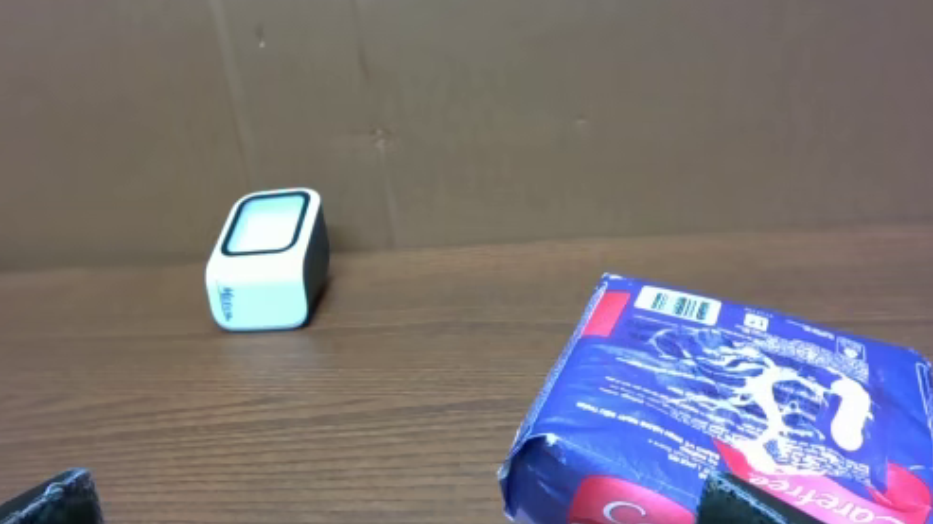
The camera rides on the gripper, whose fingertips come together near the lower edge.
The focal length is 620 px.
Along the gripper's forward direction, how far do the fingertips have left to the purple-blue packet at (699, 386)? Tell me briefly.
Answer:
Roughly 11.7 cm.
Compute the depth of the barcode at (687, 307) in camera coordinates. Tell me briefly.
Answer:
Roughly 26.4 cm.
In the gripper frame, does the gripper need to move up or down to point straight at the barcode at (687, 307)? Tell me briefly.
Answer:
It's down in the gripper's frame.
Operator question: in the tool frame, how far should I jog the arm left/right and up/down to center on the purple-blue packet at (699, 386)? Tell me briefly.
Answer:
It's 11.1 cm right and 5.8 cm down.
